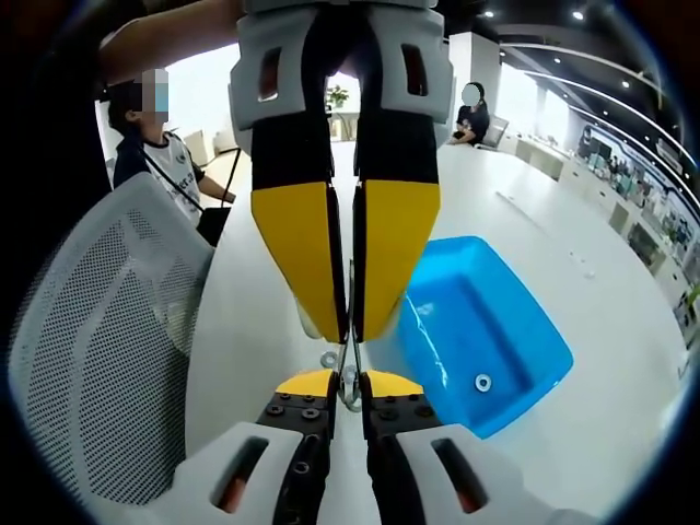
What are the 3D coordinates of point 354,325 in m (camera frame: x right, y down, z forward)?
(0.001, 0.018, 0.070)

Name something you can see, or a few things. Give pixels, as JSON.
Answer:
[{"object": "tweezers", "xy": [347, 357]}, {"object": "mesh chair", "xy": [97, 361]}]

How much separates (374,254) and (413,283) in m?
0.182

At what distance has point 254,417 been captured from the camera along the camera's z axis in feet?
0.454

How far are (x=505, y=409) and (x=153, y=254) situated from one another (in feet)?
1.245

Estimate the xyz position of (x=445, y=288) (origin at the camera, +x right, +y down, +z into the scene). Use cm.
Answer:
(10.0, 2.2, 23.4)

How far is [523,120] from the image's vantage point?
8.536 feet

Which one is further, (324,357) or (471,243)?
(471,243)

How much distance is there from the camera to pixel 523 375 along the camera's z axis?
152 mm

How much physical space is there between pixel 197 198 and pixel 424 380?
36.11 inches

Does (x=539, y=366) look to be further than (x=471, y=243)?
No

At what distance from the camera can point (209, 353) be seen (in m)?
0.175

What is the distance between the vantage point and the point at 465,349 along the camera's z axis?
0.180 metres

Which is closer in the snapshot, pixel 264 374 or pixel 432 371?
pixel 432 371

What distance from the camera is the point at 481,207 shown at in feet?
1.264

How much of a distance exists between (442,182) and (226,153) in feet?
15.429

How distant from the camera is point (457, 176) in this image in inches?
19.71

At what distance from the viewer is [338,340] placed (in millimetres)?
67
